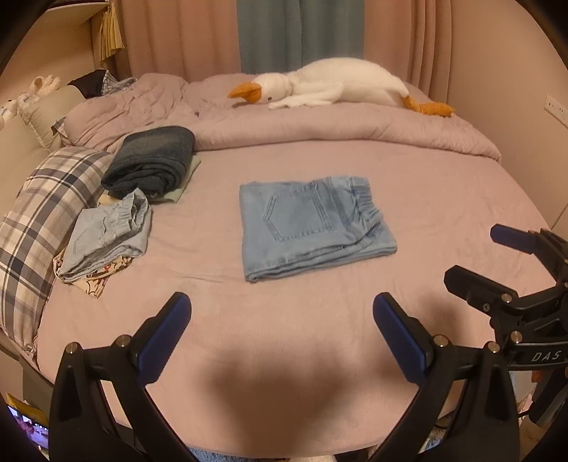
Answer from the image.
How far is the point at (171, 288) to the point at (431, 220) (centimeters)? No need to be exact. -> About 47 cm, straight-line.
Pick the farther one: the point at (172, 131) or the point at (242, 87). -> The point at (242, 87) is the more distant one.
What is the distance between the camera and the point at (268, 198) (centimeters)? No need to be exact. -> It's 38 cm away.
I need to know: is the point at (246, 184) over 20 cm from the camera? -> Yep.
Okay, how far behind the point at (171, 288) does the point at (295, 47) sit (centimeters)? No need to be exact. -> The point at (295, 47) is 62 cm farther back.
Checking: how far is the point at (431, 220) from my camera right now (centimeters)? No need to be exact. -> Approximately 36 cm.
